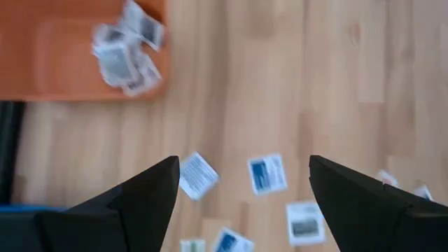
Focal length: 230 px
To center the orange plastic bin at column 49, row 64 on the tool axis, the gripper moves 25.3 cm left and 3.3 cm up.
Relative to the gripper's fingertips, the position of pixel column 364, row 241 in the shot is lower.
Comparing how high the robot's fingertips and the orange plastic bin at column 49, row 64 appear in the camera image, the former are lower.
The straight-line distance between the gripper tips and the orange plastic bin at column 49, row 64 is 33.8 cm.
